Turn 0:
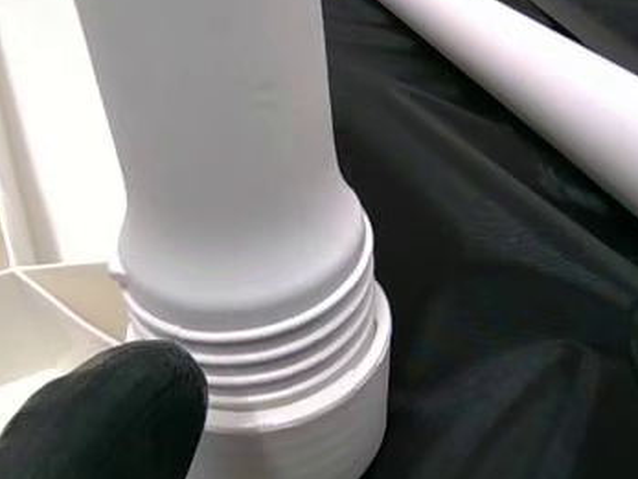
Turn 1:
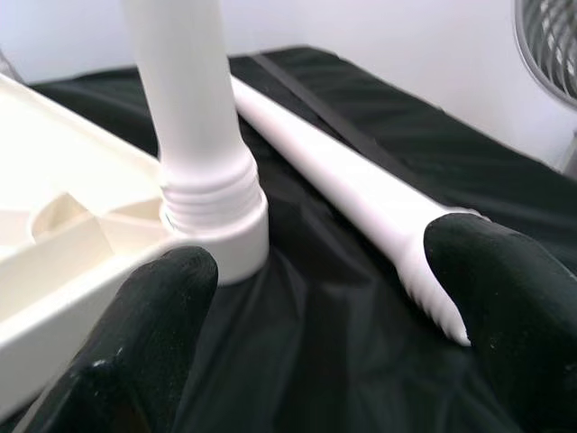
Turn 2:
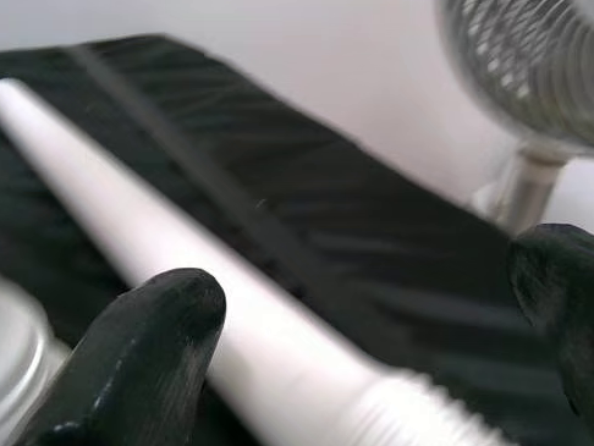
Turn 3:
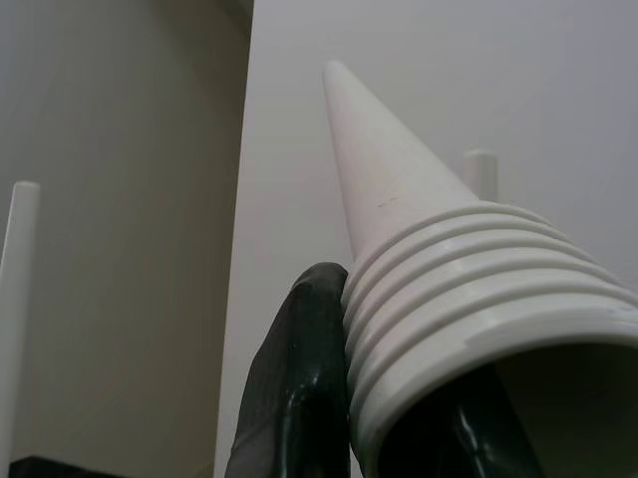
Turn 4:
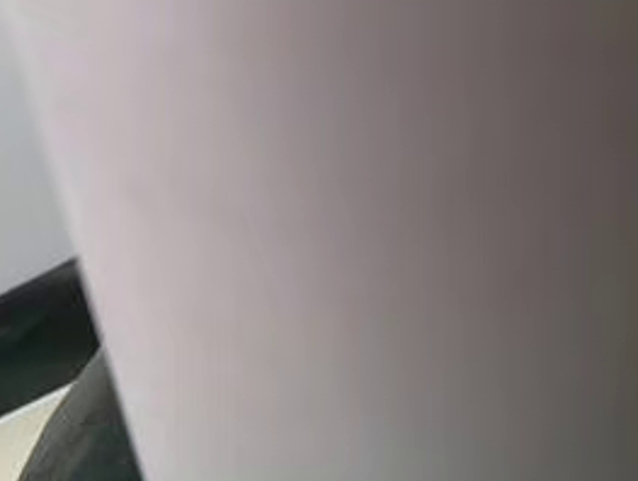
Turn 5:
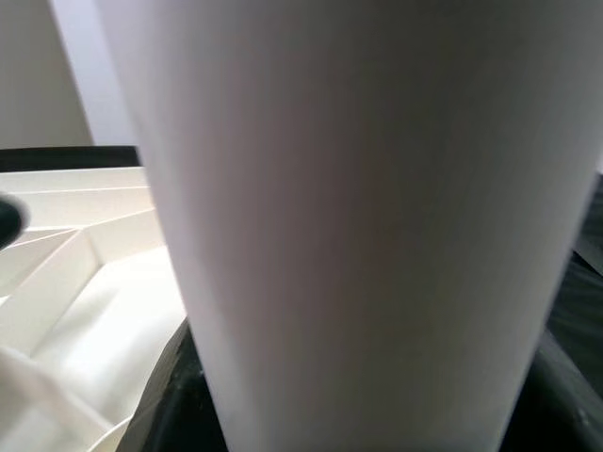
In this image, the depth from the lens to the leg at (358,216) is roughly 43 mm.
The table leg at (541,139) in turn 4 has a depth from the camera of 43 mm.
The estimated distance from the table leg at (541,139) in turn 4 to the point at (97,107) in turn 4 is 23 mm.
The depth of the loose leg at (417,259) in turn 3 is 61 mm.
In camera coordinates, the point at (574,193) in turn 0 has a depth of 220 mm.
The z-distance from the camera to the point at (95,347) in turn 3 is 777 mm.
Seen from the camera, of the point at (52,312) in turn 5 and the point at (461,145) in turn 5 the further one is the point at (52,312) in turn 5.
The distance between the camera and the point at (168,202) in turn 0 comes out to 103 mm.
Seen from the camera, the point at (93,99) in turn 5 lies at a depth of 516 mm.
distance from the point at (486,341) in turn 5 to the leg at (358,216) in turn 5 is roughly 28 mm
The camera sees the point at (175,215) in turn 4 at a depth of 52 mm.
